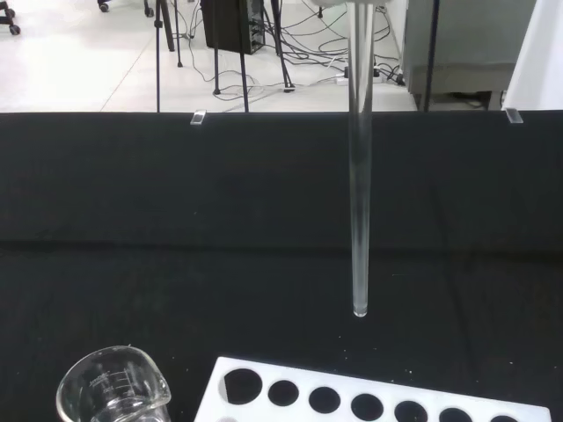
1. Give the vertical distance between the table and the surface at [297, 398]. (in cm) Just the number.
8.9
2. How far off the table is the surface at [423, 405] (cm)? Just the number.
9.0
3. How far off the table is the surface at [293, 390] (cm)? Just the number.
8.4
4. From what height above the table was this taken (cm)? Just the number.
41.7
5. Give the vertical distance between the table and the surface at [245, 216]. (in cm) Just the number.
0.0
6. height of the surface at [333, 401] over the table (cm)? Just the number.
8.8
